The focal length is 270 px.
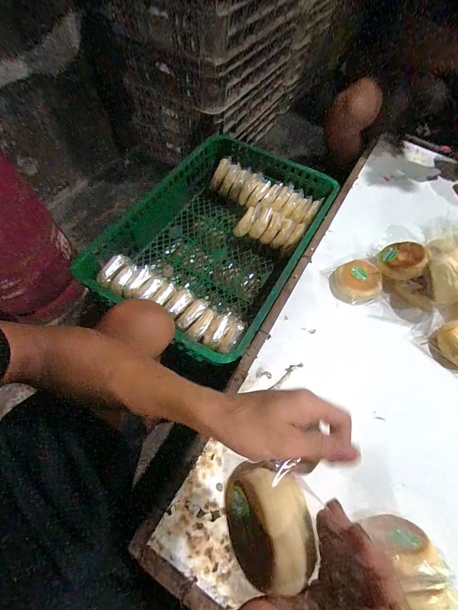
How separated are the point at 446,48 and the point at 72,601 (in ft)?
4.053

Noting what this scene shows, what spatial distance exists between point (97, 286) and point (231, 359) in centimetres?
33.6

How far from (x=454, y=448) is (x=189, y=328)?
0.514 metres

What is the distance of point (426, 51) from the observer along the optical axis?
64.4 centimetres

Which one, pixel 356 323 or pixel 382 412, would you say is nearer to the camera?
pixel 382 412

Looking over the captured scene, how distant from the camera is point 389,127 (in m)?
0.785

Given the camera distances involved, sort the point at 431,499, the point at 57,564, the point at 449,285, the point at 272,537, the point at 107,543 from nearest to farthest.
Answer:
the point at 272,537 → the point at 57,564 → the point at 107,543 → the point at 431,499 → the point at 449,285

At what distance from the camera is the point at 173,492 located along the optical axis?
1.335 ft

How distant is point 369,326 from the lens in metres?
0.540

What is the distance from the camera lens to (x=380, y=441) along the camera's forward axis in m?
0.448

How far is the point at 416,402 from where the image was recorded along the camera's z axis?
1.587 ft

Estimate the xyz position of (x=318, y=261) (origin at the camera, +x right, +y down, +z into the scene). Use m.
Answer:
(0.201, -0.098, 0.605)

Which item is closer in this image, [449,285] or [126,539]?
[126,539]

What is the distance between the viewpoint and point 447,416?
474mm

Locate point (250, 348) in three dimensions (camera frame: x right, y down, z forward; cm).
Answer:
(4.0, 8.1, 50.3)

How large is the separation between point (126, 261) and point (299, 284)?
16.37 inches

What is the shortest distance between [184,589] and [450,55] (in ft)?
3.882

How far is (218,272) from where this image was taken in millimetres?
783

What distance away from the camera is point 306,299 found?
55.7cm

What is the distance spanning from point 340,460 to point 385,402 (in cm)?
33.0

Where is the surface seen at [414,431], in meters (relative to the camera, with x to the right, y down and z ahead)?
(0.315, 0.215, 0.460)

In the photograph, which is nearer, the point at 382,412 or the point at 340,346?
the point at 382,412

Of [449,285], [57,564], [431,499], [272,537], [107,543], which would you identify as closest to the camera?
[272,537]
